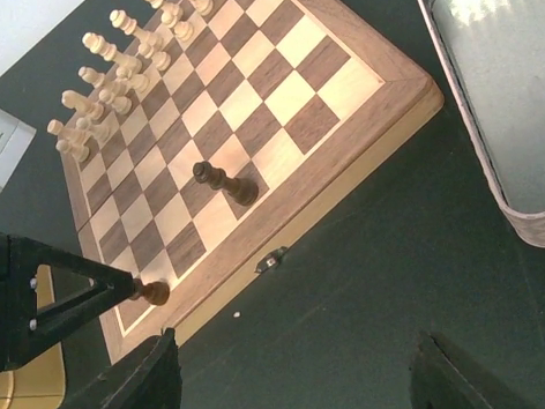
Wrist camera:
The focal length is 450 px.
(1) How far back from the point at (27, 136) is the point at (271, 139) along the optical axis? In centimeters, please.
Solution: approximately 6.5 centimeters
(2) I want to know how far the point at (59, 102) is from the camera. In centimeters, please.
Solution: approximately 57.0 centimeters
(3) Distance from the point at (271, 139) to the point at (59, 102)? In centimeters, please.
Solution: approximately 39.2 centimeters
